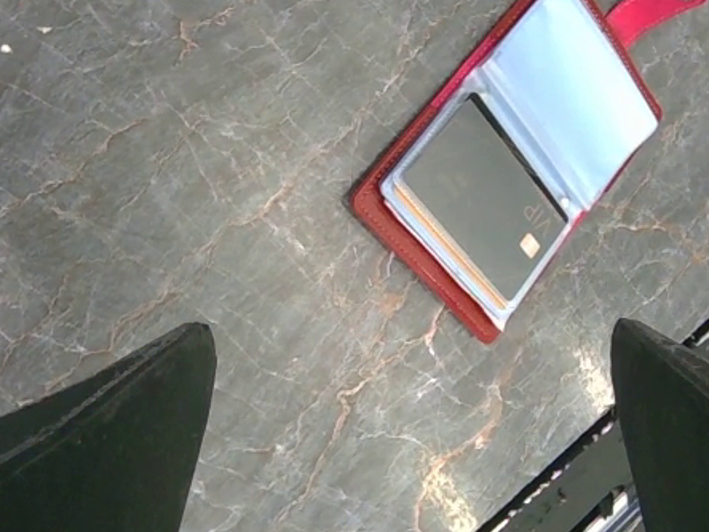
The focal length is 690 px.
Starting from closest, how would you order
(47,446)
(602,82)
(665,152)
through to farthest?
(47,446)
(602,82)
(665,152)

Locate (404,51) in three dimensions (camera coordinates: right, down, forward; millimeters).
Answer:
(22, -91, 290)

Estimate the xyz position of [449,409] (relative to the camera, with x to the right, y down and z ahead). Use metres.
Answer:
(0.046, 0.069, 0.332)

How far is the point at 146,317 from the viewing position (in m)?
0.264

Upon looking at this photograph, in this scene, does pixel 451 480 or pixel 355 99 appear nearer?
pixel 355 99

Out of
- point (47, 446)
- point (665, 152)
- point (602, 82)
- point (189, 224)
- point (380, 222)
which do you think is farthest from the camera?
point (665, 152)

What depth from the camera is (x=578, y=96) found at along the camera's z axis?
321mm

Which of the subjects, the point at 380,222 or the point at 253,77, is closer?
the point at 253,77

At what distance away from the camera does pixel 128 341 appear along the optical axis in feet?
0.864

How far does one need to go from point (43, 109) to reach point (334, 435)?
0.173 m

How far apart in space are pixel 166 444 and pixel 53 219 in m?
0.147

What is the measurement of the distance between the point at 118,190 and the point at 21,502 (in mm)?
185

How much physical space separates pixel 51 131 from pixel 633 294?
0.296m

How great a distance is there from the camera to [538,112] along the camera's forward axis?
1.033ft

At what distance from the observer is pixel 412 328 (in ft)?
1.034

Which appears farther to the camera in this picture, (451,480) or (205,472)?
(451,480)

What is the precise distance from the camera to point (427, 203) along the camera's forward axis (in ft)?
0.969

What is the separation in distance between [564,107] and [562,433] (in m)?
0.174

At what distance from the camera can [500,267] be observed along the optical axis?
31.8cm

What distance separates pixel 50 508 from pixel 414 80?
243mm

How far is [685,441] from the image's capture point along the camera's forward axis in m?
0.103

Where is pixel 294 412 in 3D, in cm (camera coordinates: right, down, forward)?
(-2.4, 6.2, 29.8)

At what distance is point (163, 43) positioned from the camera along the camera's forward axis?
25.0 centimetres
